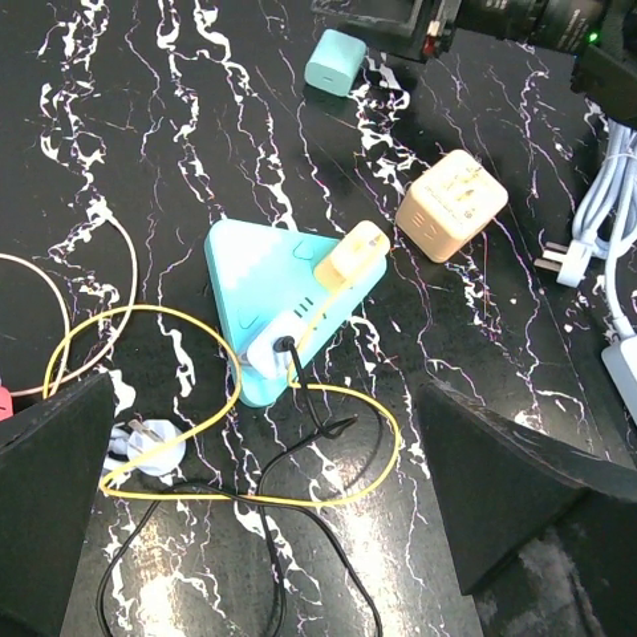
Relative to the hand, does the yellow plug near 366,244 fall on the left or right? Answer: right
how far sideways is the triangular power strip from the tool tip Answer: left by 1 centimetre
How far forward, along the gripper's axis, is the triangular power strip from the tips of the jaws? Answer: 19 centimetres
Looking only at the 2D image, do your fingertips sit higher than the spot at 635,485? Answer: yes
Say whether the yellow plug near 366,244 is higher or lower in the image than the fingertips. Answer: higher
